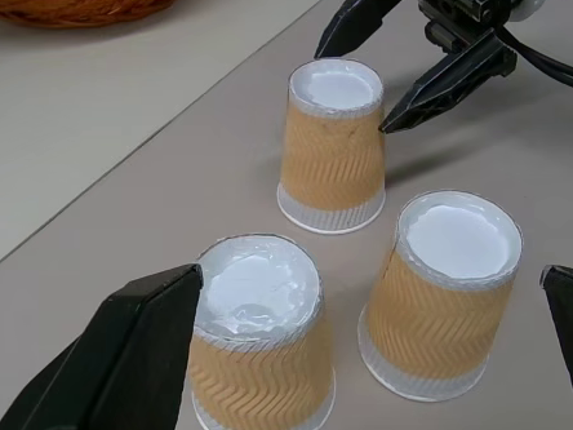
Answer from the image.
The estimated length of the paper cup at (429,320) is 3.9 inches.
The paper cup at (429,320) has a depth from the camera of 8.4 inches.
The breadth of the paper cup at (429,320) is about 2.2 inches.
